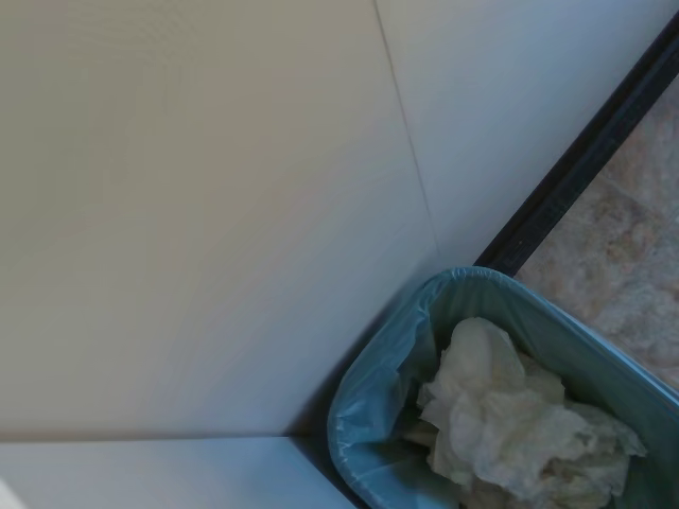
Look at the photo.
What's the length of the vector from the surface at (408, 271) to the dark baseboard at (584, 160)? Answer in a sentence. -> Measured point to point, the surface at (408, 271) and the dark baseboard at (584, 160) are 18.2 in apart.
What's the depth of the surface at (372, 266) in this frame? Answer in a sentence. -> Relative to the camera, the surface at (372, 266) sits at a depth of 21.6 in.
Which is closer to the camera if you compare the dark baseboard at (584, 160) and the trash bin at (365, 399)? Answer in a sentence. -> Between the dark baseboard at (584, 160) and the trash bin at (365, 399), the one that comes first in depth is the trash bin.
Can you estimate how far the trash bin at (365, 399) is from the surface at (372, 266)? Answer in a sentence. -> The distance from the surface at (372, 266) to the trash bin at (365, 399) is 7.0 in.
